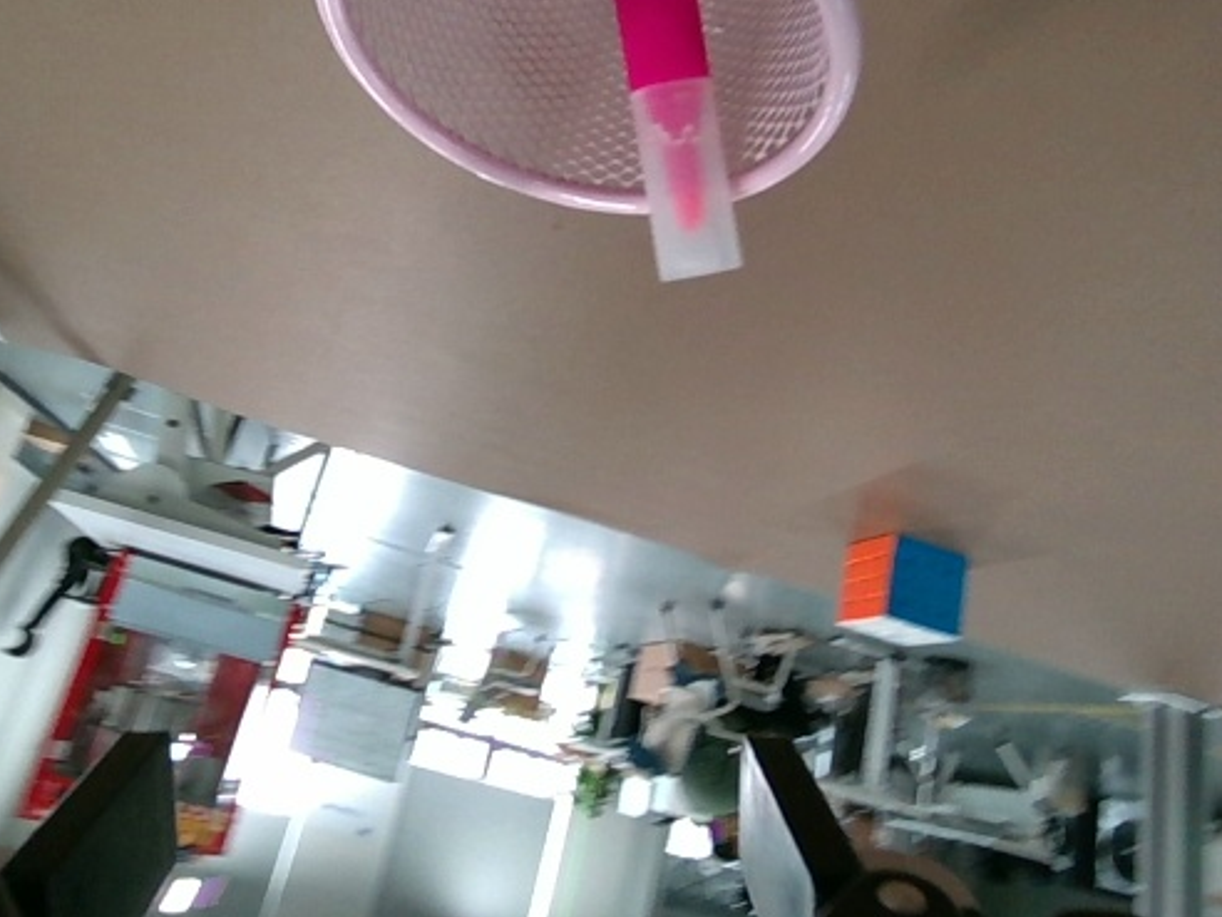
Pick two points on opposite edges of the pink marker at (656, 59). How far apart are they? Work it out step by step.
Real size ~ 1.4 cm
Edges: (626, 64), (707, 51)
Size in pixels = sqrt((707 - 626)**2 + (64 - 51)**2) = 82 px
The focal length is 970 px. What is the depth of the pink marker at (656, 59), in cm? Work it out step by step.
Depth = focal length * real size / size in pixels = 970 * 1.4 / 82 = 16.6 cm
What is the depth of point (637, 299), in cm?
43.3
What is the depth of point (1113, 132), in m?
0.268
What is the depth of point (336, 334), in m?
0.567
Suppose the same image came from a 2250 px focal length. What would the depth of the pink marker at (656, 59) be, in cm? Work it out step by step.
Depth = focal length * real size / size in pixels = 2250 * 1.4 / 82 = 38.4 cm
